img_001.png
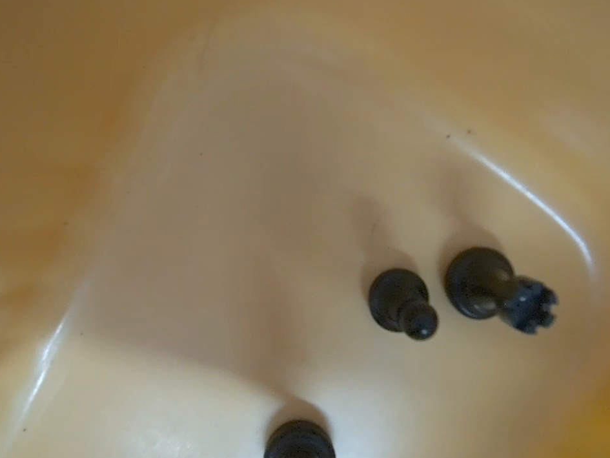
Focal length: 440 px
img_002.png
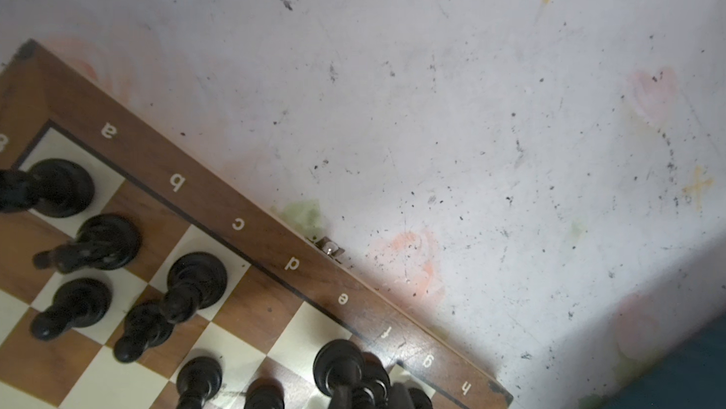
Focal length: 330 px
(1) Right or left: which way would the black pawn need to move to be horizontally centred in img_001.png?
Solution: Left.
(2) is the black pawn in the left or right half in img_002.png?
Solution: Left.
